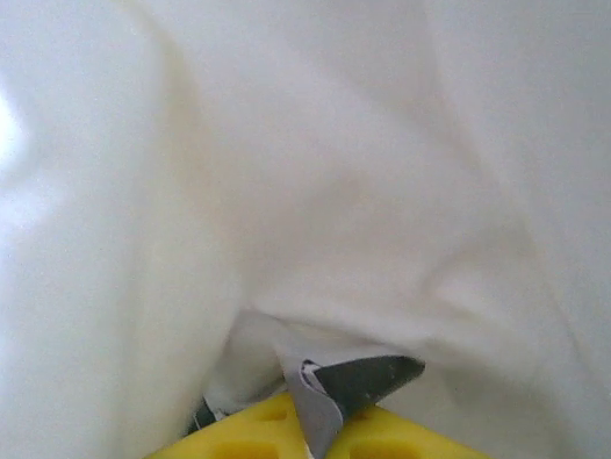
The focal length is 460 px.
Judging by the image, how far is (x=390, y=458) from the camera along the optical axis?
71 millimetres

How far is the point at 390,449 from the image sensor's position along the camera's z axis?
70mm

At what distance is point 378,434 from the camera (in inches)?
2.82

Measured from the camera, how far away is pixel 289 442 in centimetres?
7.1

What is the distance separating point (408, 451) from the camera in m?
0.069

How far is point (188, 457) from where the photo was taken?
66mm
